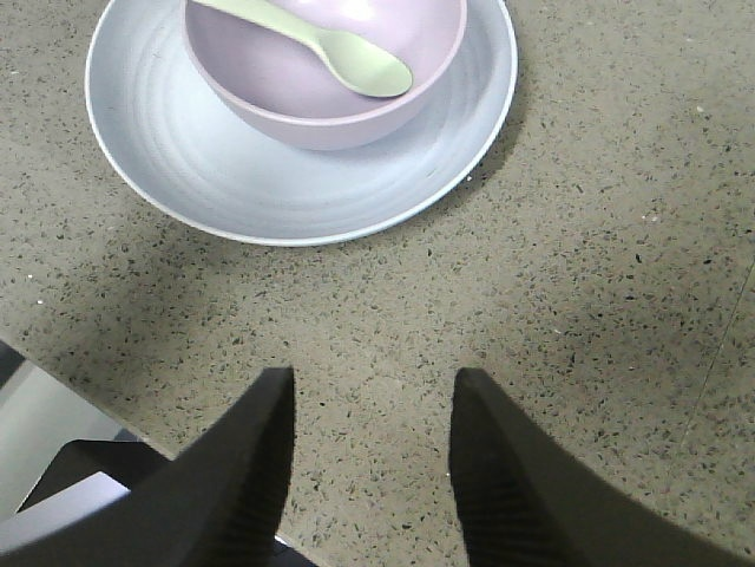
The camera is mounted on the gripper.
Operator: To aim at the mint-green spoon, where should the TCP go, across and up or down (m)?
Robot: left by 0.004, up by 0.058
Operator: What horizontal-and-vertical displacement aligns the gripper with the bowl near <266, 76> (m)?
Robot: left by 0.059, up by 0.054
Operator: how far away is the mint-green spoon from the camera in this shot
Measure in m.
Robot: 0.321
